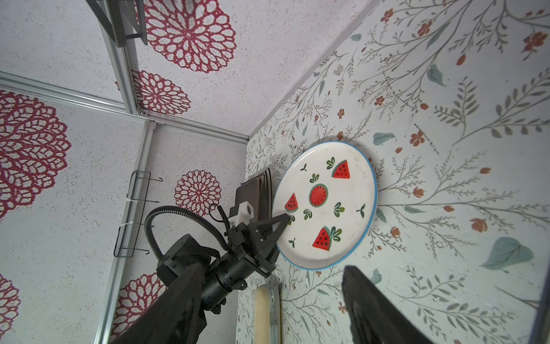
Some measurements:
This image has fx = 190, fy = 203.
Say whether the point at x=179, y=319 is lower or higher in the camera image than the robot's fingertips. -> lower
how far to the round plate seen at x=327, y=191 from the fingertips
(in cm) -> 26.4 centimetres
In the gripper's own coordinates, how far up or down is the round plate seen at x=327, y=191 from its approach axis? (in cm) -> 10.0 centimetres down
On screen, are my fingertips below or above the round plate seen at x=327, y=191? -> below
